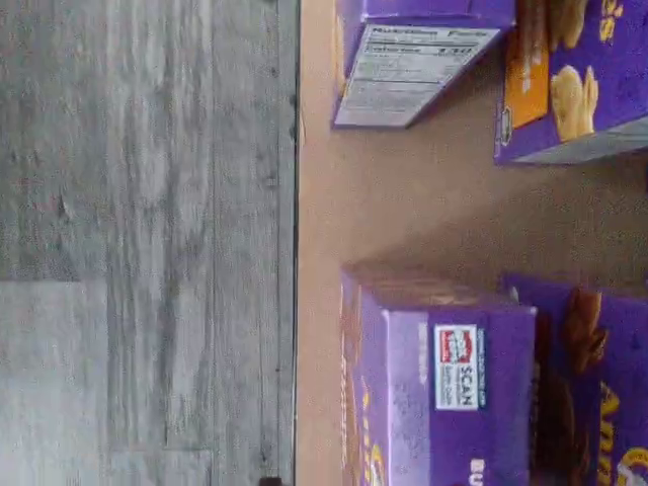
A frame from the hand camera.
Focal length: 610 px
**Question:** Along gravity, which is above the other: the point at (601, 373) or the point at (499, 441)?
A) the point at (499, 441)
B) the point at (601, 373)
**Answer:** A

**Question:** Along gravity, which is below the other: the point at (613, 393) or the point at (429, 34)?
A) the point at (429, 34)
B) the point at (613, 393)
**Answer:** B

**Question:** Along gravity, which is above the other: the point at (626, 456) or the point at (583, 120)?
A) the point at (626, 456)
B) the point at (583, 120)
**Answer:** A

